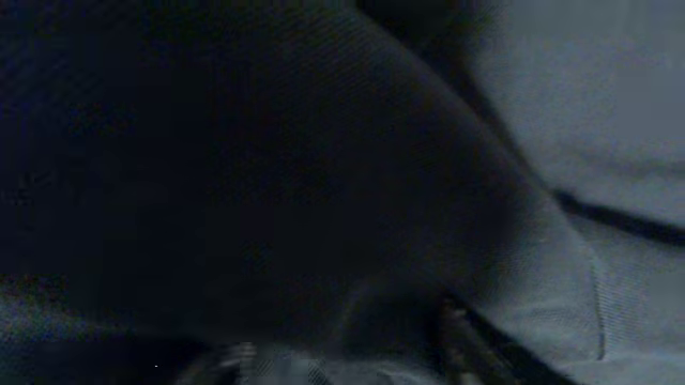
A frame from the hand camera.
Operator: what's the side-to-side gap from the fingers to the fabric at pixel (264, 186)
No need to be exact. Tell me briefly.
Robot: For the fabric at pixel (264, 186): 18 millimetres to the left.
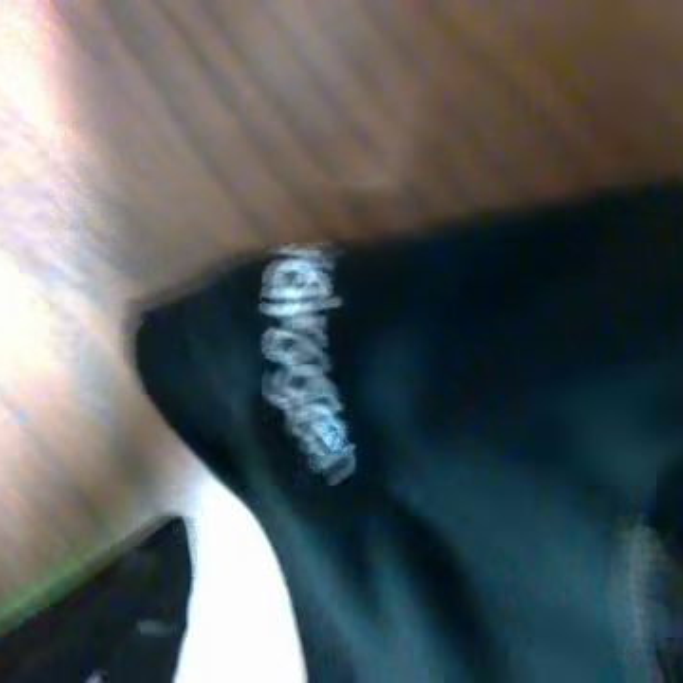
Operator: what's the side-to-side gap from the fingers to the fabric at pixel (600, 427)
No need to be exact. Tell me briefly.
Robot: For the fabric at pixel (600, 427): 31 millimetres to the right.
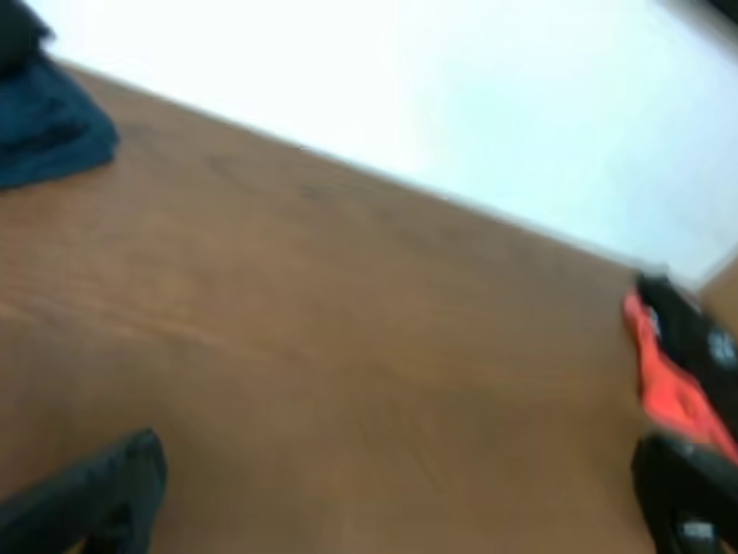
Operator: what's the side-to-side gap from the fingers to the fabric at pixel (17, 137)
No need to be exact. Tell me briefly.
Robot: For the fabric at pixel (17, 137): 287 millimetres to the left.
